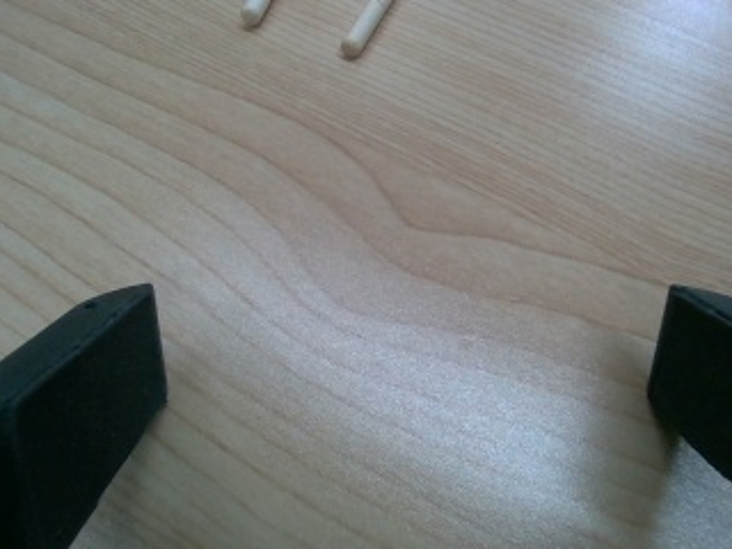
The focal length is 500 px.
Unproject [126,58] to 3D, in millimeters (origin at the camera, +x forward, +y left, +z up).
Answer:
(137, 67, 60)

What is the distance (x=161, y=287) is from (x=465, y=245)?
0.069 meters

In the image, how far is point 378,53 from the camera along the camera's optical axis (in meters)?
0.138

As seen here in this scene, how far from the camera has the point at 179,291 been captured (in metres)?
0.110

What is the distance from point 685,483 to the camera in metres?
0.096

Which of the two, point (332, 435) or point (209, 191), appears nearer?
point (332, 435)

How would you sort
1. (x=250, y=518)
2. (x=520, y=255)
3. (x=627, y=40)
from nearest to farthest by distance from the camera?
1. (x=250, y=518)
2. (x=520, y=255)
3. (x=627, y=40)

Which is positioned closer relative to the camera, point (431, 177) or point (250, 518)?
point (250, 518)

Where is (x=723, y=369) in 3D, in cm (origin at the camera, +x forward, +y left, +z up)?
(7.2, -5.2, -1.4)

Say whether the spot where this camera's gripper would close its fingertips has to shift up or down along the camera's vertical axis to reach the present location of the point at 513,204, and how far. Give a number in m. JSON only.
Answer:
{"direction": "up", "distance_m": 0.023}

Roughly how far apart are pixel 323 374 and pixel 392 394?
1.5 centimetres

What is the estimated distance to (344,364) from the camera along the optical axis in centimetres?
10.4

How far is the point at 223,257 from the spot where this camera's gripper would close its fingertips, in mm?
41

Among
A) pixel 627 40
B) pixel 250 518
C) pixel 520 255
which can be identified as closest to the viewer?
pixel 250 518

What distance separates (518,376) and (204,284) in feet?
0.231

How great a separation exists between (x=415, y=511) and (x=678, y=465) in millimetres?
53

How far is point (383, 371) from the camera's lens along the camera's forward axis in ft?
0.340

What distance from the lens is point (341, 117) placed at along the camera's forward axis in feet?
0.423

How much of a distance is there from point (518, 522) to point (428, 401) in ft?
0.090

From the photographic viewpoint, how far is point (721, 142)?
0.416 feet

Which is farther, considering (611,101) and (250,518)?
(611,101)

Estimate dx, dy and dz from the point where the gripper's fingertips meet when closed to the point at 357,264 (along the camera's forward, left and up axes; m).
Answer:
(0.000, 0.009, 0.009)

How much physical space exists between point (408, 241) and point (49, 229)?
0.084 m

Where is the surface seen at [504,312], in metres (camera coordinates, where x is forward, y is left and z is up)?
(0.109, -0.030, -0.008)

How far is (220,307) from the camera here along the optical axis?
108 millimetres

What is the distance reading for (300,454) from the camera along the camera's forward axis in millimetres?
97

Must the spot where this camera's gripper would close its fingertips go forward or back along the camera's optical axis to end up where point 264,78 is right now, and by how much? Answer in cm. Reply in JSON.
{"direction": "forward", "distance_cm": 2.2}
